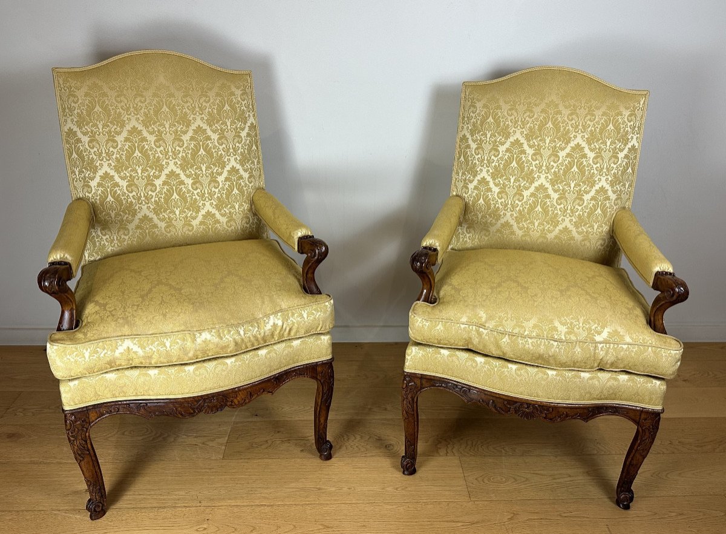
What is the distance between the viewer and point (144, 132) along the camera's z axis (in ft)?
6.08

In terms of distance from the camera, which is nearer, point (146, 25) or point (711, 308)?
point (146, 25)

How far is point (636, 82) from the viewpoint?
2143 mm

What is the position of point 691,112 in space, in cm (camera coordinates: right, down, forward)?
(123, -58, 220)

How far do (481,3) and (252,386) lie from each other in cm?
149

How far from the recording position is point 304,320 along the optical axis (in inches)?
63.2

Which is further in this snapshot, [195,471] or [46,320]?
[46,320]

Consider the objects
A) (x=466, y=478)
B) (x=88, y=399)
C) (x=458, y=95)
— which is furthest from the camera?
(x=458, y=95)

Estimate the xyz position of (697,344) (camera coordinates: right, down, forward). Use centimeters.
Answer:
(145, 34, 254)

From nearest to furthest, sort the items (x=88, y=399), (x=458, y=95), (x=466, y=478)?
(x=88, y=399), (x=466, y=478), (x=458, y=95)

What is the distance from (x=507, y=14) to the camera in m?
2.05

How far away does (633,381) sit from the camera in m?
1.54

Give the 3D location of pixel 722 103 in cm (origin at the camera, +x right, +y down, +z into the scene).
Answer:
(135, -61, 220)

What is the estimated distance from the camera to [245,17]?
6.70ft

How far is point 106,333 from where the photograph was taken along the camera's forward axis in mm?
1457

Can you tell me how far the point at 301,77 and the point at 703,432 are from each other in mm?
1863

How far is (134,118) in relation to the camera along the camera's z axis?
1.84m

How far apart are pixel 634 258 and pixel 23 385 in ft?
7.08

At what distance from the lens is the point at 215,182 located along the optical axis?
1927 millimetres

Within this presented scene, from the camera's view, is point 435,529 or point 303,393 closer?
point 435,529

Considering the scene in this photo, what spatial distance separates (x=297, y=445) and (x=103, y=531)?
0.60m

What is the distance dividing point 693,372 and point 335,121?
172 cm

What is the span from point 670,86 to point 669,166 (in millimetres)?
304
